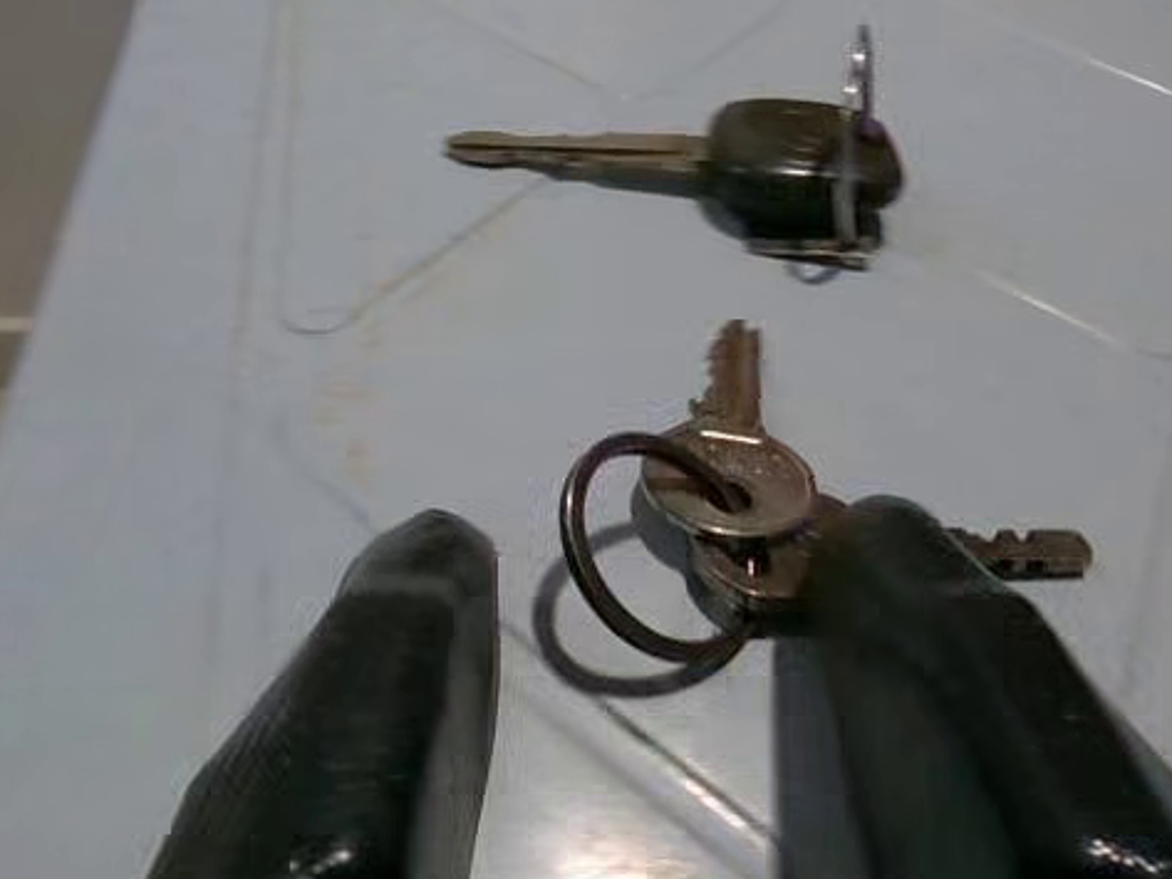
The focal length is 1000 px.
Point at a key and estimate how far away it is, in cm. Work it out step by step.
Pixel: (724, 432)
Opposite edges: (692, 415), (814, 482)
Size in the image = √((814 − 692)² + (482 − 415)²) = 139 px
Real size ≈ 1.8 cm
Depth = focal length × real size ÷ size in the image = 1000 × 1.8 ÷ 139 = 12.9 cm
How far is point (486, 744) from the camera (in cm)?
9.7
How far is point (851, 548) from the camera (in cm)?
10.1
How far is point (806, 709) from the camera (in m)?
0.105
